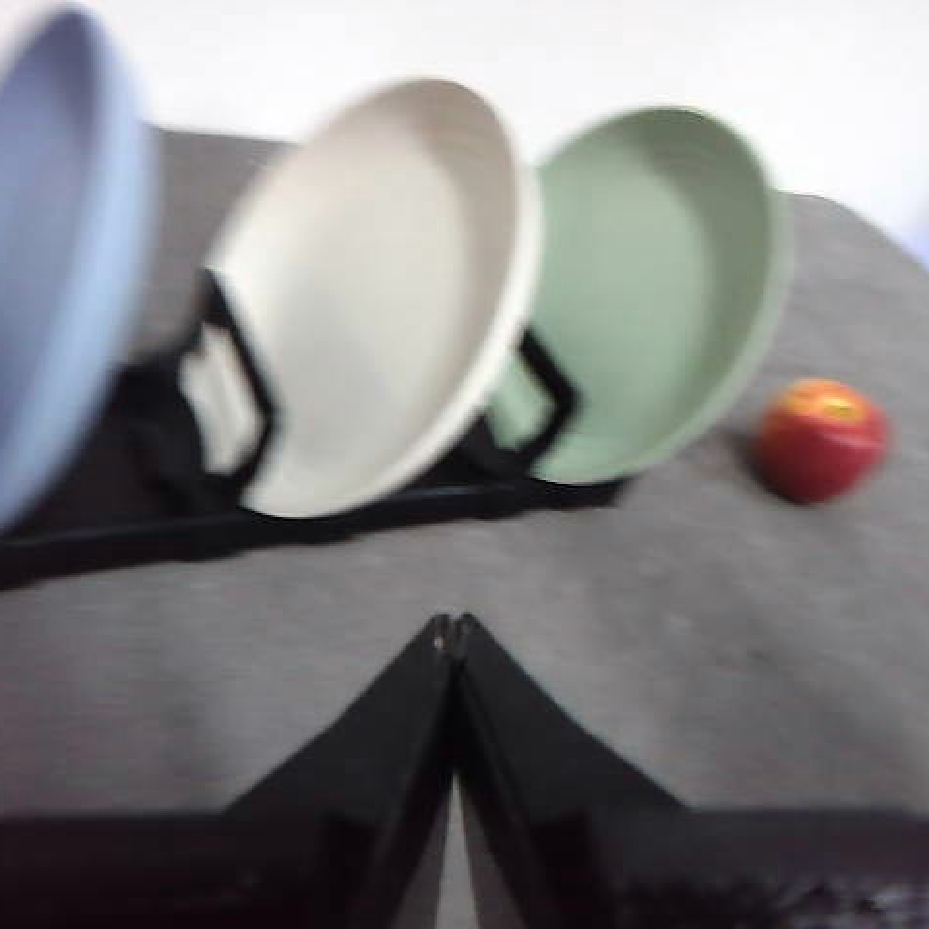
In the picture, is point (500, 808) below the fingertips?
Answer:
Yes.
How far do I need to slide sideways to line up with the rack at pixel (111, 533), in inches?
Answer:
Left 5.4 inches.
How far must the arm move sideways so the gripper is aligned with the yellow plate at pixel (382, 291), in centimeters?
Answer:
Left 3.2 centimeters.
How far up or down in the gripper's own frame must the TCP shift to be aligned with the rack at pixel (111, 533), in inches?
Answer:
Down 3.1 inches.
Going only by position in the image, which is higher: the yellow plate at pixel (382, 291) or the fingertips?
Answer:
The yellow plate at pixel (382, 291).
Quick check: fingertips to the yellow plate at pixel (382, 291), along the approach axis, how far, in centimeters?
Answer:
About 29.0 centimeters.
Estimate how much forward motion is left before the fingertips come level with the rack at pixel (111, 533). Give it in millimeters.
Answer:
About 210 millimeters.
